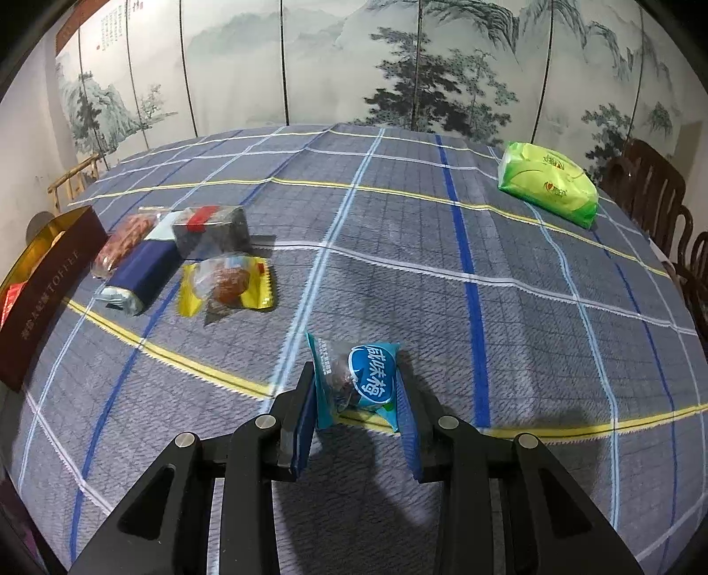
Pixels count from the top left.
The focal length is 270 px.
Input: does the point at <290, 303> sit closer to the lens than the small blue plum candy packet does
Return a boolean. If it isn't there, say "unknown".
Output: False
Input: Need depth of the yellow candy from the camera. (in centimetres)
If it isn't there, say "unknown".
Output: 14.8
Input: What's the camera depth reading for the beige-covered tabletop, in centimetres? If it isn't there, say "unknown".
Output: unknown
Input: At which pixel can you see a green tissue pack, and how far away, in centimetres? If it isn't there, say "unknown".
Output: <549, 183>, 23.4 cm
